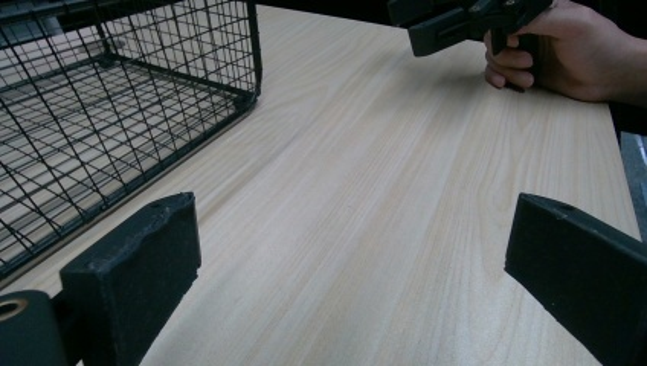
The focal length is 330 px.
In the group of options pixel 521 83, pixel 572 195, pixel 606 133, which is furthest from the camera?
pixel 521 83

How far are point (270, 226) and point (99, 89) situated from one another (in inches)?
9.57

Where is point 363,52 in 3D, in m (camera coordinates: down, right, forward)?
(-0.151, 0.046, 0.382)

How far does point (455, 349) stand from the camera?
0.135 meters

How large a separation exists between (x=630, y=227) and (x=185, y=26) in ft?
1.671

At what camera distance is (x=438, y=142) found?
0.812 ft

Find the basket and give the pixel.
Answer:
(115,115)

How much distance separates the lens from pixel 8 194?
7.83 inches

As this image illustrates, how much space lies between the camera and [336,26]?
454 millimetres

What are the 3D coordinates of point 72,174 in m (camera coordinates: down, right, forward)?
(-0.006, -0.165, 0.215)

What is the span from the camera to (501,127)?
10.38 inches

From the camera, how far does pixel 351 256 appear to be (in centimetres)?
17.0

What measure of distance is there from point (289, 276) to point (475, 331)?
0.283ft

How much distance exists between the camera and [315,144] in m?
0.245

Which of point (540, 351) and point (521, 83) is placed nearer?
point (540, 351)

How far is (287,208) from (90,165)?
0.133m

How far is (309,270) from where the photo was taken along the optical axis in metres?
0.164

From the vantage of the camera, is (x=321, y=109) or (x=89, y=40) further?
(x=89, y=40)
